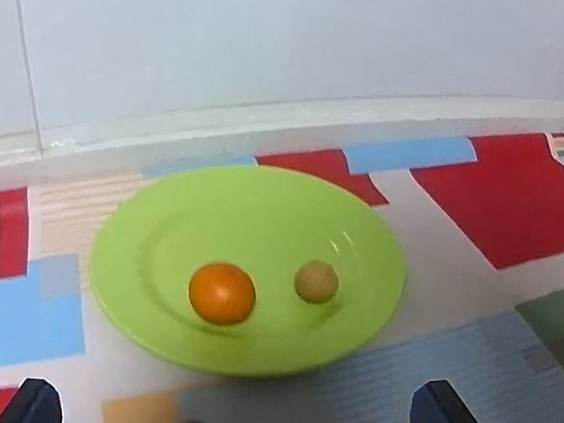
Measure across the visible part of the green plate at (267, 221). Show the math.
Actual span ≈ 21.5 cm
Edge pixels: (90, 271), (404, 271)
Apparent span = 404 - 90 = 314 px
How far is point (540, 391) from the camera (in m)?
0.28
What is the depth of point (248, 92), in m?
0.44
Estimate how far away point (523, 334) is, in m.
0.32
